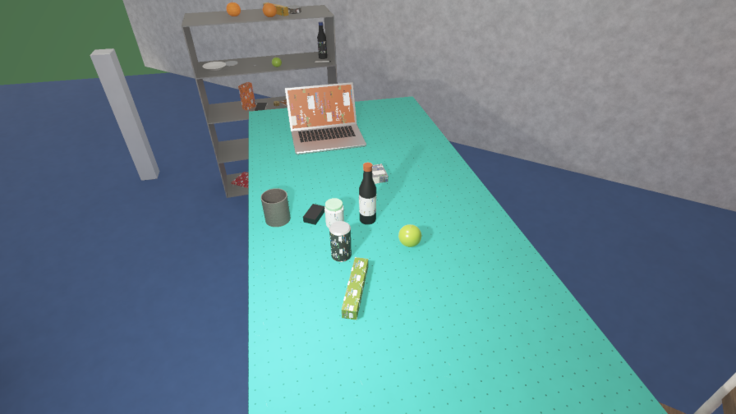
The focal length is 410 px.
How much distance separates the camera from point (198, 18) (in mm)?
2460

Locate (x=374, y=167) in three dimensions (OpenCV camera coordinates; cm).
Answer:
(2.6, -16.6, 169.1)

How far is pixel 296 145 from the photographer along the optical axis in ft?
6.129

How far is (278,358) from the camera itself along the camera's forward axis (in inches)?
40.49

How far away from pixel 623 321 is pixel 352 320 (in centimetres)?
180.4

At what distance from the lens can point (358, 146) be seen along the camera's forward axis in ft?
6.151

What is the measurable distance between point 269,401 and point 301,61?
2338 mm

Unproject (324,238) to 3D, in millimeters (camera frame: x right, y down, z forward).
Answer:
(-150, 108, 1385)

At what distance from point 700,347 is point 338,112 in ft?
7.178

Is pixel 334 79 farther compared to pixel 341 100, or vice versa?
pixel 334 79

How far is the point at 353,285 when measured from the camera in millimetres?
1170

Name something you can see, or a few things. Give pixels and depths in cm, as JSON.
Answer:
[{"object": "box", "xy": [379, 174], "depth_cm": 164.6}, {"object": "block", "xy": [314, 213], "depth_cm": 145.1}, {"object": "mug", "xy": [275, 210], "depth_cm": 138.7}, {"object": "bottle", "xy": [367, 196], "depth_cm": 136.7}]

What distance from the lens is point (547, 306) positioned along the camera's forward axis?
1158 millimetres

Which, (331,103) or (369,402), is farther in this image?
(331,103)

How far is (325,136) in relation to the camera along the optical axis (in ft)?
6.350

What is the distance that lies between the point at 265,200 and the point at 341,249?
368 mm

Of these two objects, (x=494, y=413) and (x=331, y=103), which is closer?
(x=494, y=413)

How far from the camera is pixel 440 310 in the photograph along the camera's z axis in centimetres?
114.6
